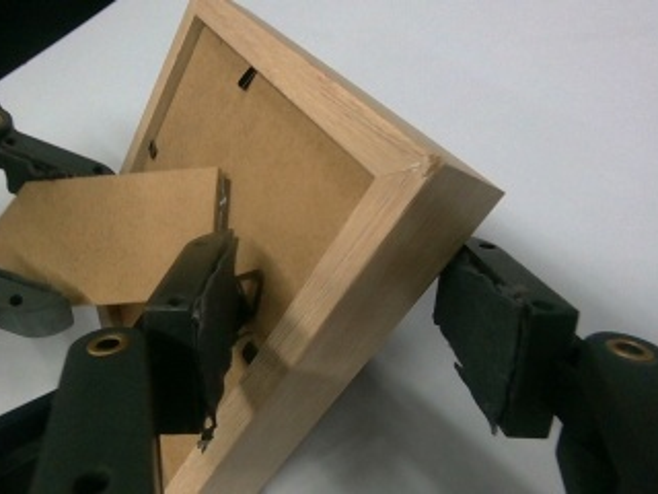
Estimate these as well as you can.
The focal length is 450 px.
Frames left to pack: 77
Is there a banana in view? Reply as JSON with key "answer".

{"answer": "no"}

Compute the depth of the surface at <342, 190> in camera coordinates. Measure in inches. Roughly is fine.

Around 4 inches.

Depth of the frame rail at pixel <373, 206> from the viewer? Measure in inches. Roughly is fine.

It's 3 inches away.

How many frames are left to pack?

77 frames

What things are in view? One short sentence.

A wooden picture frame seen from the back with its stand, and black gripper fingers on a pale surface.

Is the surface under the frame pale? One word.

Yes

